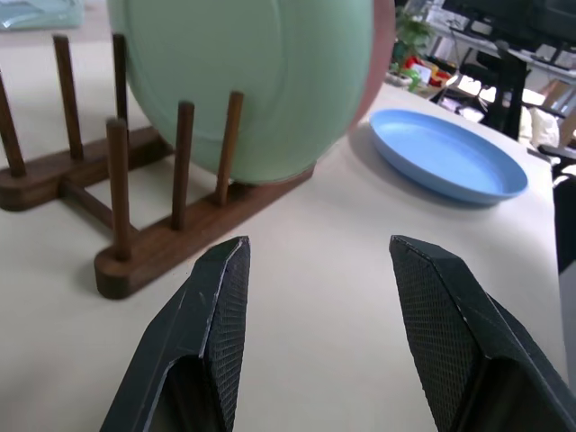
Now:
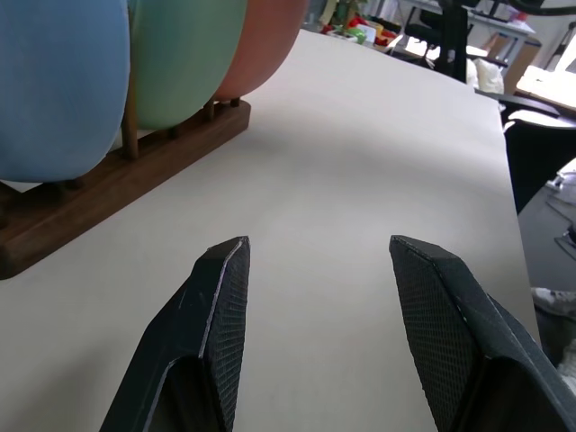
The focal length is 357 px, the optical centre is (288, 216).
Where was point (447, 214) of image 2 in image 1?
[487, 279]
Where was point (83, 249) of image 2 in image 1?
[178, 281]
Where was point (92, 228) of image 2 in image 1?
[184, 262]
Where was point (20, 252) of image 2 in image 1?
[136, 280]
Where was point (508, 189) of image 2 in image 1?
[551, 258]
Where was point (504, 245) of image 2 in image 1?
[540, 315]
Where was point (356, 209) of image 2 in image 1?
hidden
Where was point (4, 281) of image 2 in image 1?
[122, 302]
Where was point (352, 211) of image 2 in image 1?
hidden
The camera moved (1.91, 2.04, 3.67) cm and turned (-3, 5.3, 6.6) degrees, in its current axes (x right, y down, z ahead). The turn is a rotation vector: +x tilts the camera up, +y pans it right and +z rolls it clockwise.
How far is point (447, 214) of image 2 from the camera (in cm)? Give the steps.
Same point in image 1: (487, 279)
Lens distortion: small
With the camera's turn undone = (487, 279) rotated by (3, -5.3, -6.6) degrees = (449, 237)
Shift in y = 237 − 214 = 23 px
Pixels from centre = 237 − 216 = 21 px
Depth = (focal length × move down − pixels from centre × move ahead) ÷ shift = (357 × 2.04 − 21 × 3.67) ÷ 23 = (728.28 − 77.07) ÷ 23 = 651.21 ÷ 23 = 28.3 cm
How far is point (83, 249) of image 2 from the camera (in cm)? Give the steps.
Same point in image 1: (178, 281)
Lens distortion: small
With the camera's turn undone = (178, 281) rotated by (3, -5.3, -6.6) degrees = (149, 278)
Shift in x = 149 − 83 = 66 px
Pixels from centre = 149 − 288 = -139 px
Depth = (focal length × move right − pixels from centre × move ahead) ÷ shift = (357 × 1.91 − (-139) × 3.67) ÷ 66 = (681.87 − (-510.13)) ÷ 66 = 1192 ÷ 66 = 18.1 cm
